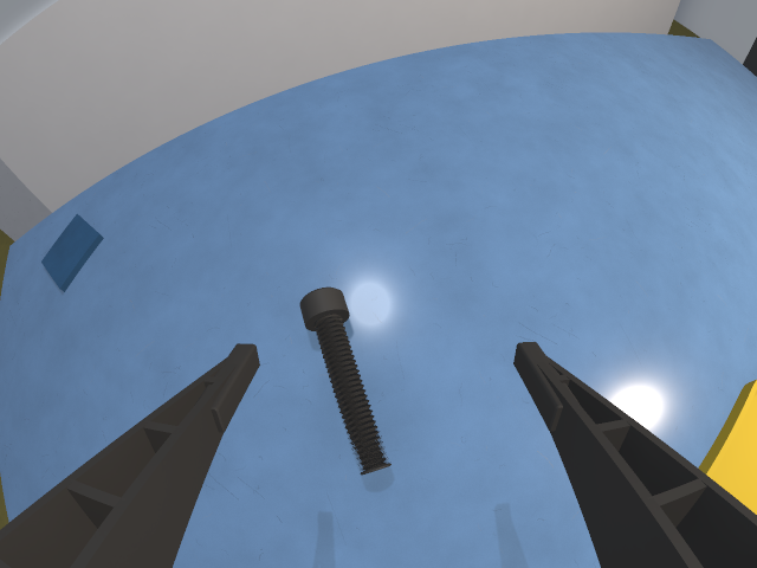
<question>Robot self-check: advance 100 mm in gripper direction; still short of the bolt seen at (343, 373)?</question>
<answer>No</answer>
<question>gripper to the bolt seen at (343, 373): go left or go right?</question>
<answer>Left</answer>
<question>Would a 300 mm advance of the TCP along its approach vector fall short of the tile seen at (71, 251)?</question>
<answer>No</answer>
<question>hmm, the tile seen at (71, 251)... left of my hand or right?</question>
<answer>Left</answer>
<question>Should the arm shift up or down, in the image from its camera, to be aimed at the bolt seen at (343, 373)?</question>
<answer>Down</answer>
